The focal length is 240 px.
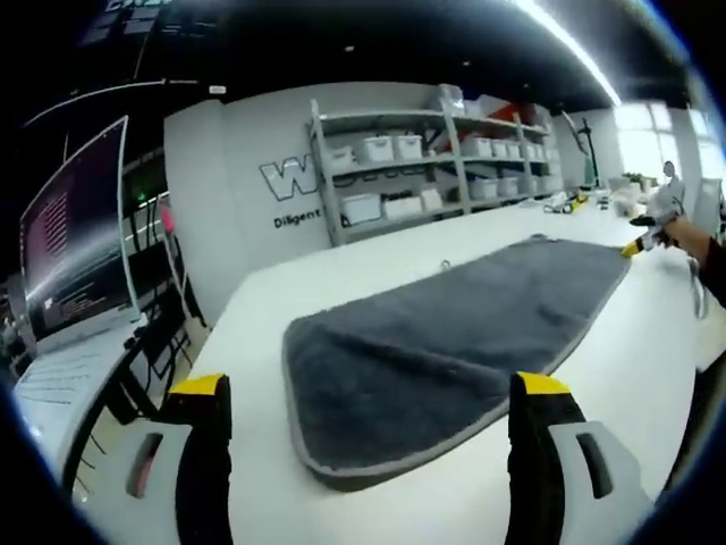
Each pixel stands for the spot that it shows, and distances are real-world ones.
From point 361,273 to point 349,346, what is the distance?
339mm

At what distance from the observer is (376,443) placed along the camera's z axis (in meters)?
0.155

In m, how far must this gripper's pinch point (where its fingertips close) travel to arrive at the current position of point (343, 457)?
0.094

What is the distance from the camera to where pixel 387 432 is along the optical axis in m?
0.165

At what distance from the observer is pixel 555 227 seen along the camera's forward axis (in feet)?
2.179

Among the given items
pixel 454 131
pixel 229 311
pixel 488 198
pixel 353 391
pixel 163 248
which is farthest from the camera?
pixel 488 198

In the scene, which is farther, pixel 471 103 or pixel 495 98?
pixel 495 98

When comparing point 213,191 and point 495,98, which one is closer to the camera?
point 213,191

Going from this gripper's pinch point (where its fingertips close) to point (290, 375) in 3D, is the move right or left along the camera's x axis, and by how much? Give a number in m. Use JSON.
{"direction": "left", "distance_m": 0.091}

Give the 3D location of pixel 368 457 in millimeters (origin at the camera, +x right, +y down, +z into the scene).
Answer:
(0, 139, 142)

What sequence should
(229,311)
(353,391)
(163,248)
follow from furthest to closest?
(163,248)
(229,311)
(353,391)

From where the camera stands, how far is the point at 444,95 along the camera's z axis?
2.233 metres

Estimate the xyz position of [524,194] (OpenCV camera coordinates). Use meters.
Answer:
(2.385, -1.168, 2.957)

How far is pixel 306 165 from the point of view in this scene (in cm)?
246.5

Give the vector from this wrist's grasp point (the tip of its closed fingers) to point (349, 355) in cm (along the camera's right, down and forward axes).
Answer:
(-1.9, 5.3, 15.8)

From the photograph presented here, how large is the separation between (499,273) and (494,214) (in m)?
0.903

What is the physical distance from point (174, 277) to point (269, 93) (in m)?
2.320

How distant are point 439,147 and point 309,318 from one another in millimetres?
3295

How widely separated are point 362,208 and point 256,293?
1900 mm

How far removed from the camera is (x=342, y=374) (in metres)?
0.253

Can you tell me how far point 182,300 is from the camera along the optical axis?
191.0 cm

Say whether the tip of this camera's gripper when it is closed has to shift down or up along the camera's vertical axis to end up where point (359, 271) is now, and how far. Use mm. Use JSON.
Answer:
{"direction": "up", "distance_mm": 50}

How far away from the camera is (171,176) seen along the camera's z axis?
1.751m

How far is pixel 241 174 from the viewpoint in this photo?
2.206 m

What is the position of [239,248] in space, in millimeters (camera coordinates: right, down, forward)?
(-1339, -248, 2273)

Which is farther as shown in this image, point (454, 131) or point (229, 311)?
point (454, 131)

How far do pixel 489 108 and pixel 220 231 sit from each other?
4.634m
